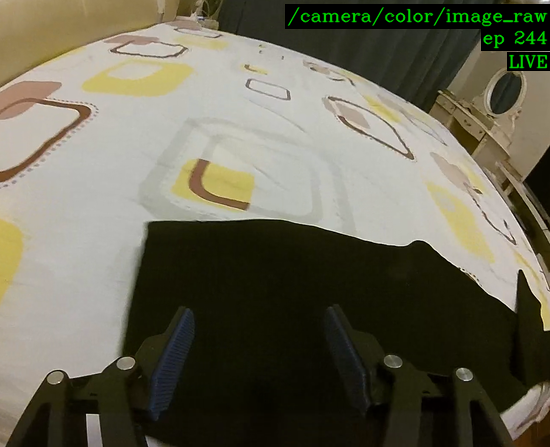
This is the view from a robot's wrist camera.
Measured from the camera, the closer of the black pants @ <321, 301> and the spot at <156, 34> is the black pants @ <321, 301>.
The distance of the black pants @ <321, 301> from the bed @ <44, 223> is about 0.257 meters.
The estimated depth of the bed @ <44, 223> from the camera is 0.167 meters.
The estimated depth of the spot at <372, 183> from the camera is 0.400 meters.
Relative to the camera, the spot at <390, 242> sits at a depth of 0.310 meters.
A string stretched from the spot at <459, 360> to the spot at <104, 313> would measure 0.341 meters.
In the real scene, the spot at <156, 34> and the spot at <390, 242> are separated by 1.144 meters, point to point.
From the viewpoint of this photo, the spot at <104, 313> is 0.147 meters away.
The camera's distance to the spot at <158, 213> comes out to 0.223 meters.
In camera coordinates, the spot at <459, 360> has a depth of 0.200 meters.
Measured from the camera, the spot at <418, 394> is 0.053 meters away.
